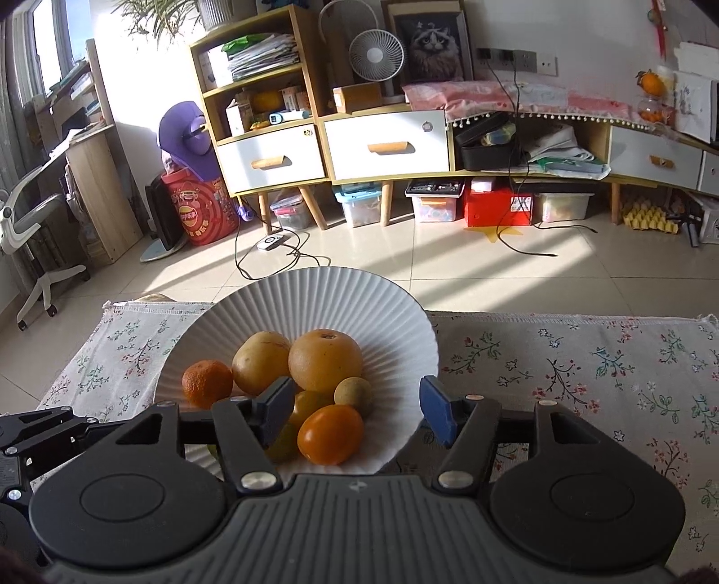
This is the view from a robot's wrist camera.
1. Could you tell me how far apart pixel (485, 58) and pixel (106, 129) really are?
1.774 meters.
2. Which one is less deep in the scene, pixel (342, 81) or pixel (93, 170)?
Pixel (342, 81).
3. Measure pixel (237, 238) to pixel (223, 150), straight line.
0.370 meters.
4. How far back from the lens is pixel (485, 58)?
0.853 meters.
